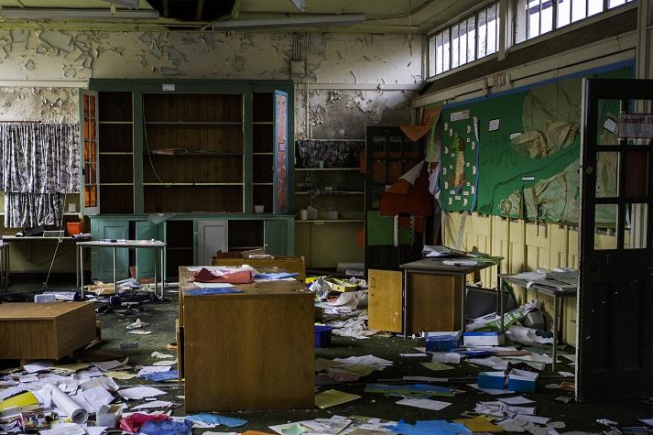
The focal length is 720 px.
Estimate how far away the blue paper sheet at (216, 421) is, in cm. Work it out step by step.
Endpoints: (186, 417), (246, 423)
True span ~ 36.6 cm
Span in pixels = sqrt((246 - 186)**2 + (423 - 417)**2) = 60 px
Depth = focal length * true span / span in pixels = 720 * 36.6 / 60 = 439.2 cm
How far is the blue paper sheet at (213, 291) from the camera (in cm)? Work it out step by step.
Endpoints: (184, 291), (242, 290)
True span ~ 37.0 cm
Span in pixels = sqrt((242 - 184)**2 + (291 - 290)**2) = 58 px
Depth = focal length * true span / span in pixels = 720 * 37.0 / 58 = 459.3 cm
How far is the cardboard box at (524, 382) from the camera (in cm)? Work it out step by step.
Endpoints: (506, 381), (537, 381)
True span ~ 20.9 cm
Span in pixels = 537 - 506 = 31 px
Depth = focal length * true span / span in pixels = 720 * 20.9 / 31 = 485.4 cm
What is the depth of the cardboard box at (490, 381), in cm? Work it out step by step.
Endpoints: (477, 380), (506, 380)
True span ~ 19.9 cm
Span in pixels = 506 - 477 = 29 px
Depth = focal length * true span / span in pixels = 720 * 19.9 / 29 = 494.1 cm
